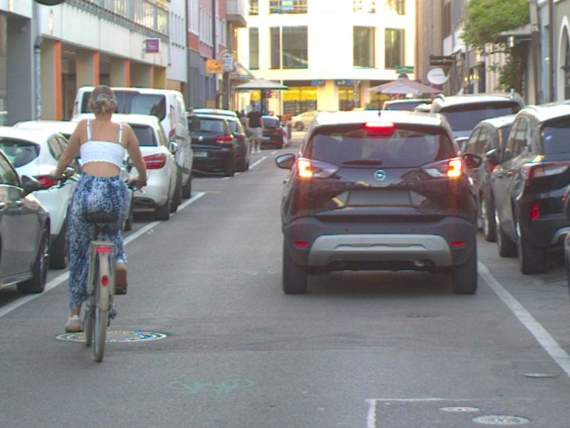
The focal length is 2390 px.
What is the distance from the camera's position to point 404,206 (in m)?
20.2

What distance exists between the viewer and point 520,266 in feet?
80.9

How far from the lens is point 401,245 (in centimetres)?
2011

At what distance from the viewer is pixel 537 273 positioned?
946 inches

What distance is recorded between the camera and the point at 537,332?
686 inches

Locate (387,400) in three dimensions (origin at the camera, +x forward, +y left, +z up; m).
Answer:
(13.28, -0.57, -1.03)

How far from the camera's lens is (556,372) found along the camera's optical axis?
48.9ft

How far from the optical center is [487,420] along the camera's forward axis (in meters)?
12.4

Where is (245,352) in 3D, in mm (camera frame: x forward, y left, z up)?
(15997, 262, -915)

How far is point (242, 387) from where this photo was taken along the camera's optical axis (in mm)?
13784

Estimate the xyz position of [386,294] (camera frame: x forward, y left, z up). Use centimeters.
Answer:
(2093, -89, -70)

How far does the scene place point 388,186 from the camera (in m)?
20.2
